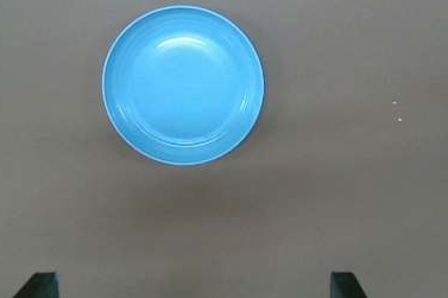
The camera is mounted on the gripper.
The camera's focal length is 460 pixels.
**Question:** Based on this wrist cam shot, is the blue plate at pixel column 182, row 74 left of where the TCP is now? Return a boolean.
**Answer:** True

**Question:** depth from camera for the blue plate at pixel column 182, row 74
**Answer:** Approx. 58.0 cm.

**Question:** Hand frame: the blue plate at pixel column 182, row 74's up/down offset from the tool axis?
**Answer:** Up 6.9 cm.

